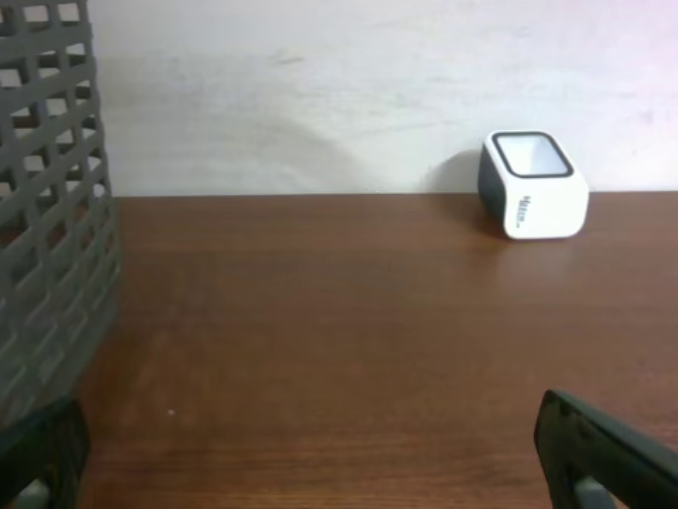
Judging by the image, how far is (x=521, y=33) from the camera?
21.25 inches

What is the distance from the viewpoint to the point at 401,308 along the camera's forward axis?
40.1 centimetres

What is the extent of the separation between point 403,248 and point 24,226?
34.8 cm

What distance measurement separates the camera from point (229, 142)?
1.941 feet

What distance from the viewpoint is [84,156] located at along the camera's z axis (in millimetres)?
292

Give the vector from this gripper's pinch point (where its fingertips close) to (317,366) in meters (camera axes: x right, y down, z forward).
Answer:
(-0.010, 0.049, 0.243)

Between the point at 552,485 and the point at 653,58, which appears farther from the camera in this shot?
the point at 653,58

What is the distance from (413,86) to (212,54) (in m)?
0.245

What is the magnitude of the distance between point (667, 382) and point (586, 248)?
19.2 centimetres

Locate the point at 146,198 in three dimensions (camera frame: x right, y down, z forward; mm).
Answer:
(-257, -74, 598)

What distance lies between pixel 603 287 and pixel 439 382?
20.9 centimetres

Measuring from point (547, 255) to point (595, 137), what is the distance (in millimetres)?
227

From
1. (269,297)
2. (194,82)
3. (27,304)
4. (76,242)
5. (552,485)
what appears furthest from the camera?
(194,82)

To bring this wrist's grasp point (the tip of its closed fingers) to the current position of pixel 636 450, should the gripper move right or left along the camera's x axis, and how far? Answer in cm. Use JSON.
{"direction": "right", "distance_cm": 5.1}

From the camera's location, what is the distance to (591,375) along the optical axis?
337 mm

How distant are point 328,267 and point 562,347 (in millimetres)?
214

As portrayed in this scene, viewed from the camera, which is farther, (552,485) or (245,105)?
(245,105)

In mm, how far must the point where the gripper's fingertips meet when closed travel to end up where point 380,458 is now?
202

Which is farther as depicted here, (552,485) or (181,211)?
(181,211)

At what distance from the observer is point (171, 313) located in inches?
15.33

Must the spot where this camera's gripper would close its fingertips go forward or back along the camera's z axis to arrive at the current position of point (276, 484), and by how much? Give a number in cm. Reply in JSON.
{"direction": "forward", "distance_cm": 16.3}

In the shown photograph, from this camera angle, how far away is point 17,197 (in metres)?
0.219

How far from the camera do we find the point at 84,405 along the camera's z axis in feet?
0.988

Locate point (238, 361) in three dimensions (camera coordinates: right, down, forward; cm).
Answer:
(-7.6, 8.0, 34.2)

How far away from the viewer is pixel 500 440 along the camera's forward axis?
0.287 metres

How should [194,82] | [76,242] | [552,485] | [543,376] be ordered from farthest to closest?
[194,82] → [543,376] → [76,242] → [552,485]

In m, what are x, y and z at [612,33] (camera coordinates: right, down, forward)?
(0.315, -0.255, 0.543)
